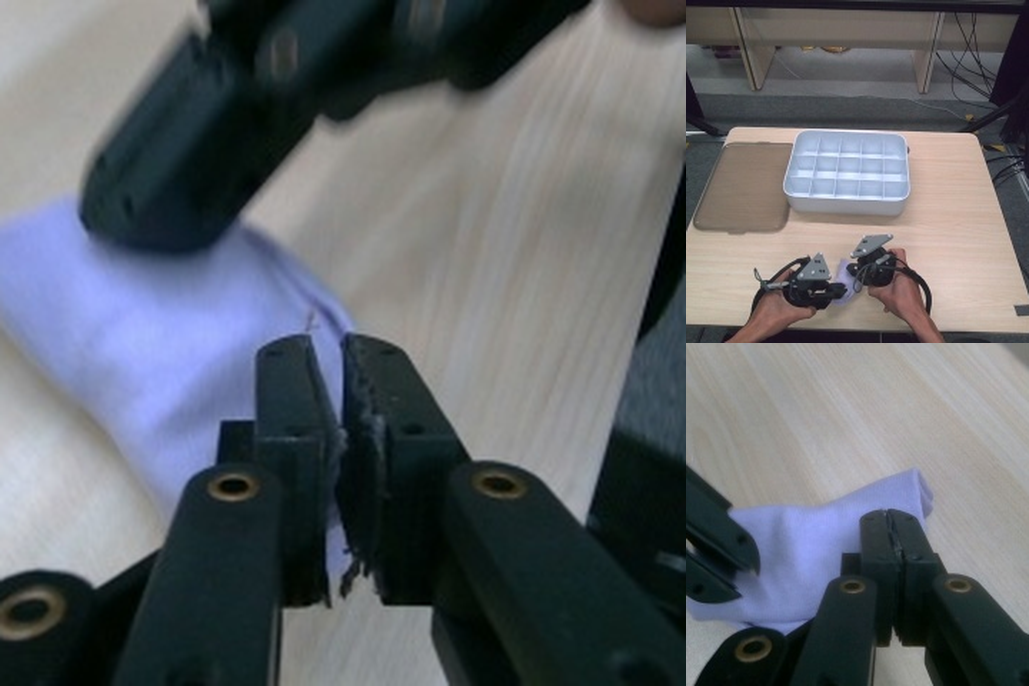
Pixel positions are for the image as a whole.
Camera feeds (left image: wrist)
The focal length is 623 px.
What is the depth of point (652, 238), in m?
0.189
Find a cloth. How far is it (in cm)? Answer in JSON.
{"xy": [144, 336], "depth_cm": 10.1}
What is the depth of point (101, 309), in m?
0.101
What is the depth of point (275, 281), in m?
0.116
